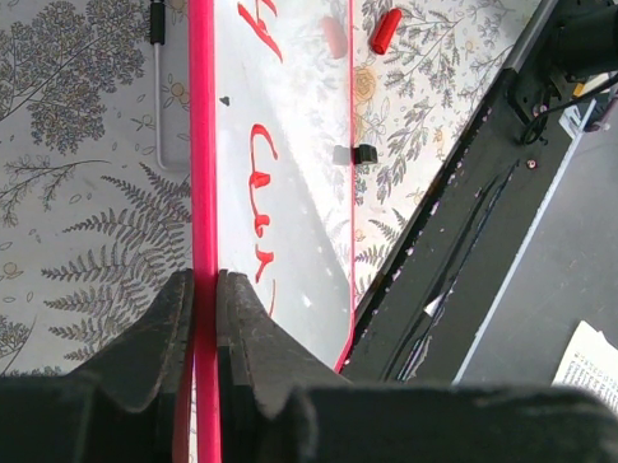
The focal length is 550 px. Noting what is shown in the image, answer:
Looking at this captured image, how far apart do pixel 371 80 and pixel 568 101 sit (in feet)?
0.845

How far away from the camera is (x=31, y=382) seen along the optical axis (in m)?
0.032

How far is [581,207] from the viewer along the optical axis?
0.653 meters

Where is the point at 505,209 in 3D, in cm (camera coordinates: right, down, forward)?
(19.0, -2.3, 57.8)

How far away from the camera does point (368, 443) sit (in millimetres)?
32

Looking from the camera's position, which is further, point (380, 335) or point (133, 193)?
point (380, 335)

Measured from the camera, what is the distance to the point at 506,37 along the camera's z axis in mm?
574

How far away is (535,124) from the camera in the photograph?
1.934 ft

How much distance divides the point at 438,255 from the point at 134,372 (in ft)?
1.552

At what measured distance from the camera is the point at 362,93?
468mm

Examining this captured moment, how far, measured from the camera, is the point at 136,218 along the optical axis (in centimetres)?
35.7

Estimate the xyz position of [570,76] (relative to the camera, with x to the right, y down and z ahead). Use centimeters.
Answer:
(26.5, -16.0, 60.5)

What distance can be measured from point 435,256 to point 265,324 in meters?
0.441

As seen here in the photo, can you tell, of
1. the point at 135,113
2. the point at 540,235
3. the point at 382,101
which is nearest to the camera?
the point at 135,113

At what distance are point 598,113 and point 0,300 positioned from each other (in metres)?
0.643

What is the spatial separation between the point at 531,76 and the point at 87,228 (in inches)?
18.26

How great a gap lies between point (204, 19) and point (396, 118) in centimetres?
37.5

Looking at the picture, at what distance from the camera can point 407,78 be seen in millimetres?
497

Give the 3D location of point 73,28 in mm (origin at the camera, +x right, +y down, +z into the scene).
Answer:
(-150, -130, 326)

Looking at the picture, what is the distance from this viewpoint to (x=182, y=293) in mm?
117

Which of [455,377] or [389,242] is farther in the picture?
[455,377]

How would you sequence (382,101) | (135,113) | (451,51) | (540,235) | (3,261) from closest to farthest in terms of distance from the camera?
(3,261) → (135,113) → (382,101) → (451,51) → (540,235)
